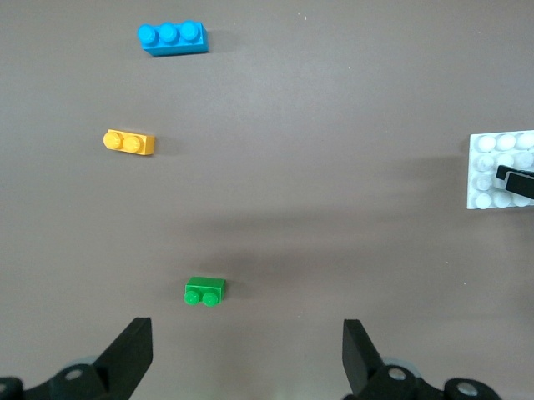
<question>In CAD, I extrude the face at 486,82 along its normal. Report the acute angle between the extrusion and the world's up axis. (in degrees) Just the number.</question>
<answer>0</answer>
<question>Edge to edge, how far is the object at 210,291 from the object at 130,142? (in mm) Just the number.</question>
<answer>228</answer>
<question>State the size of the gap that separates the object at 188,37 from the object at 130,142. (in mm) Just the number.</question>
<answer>124</answer>
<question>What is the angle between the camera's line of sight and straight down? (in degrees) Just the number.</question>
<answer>10</answer>
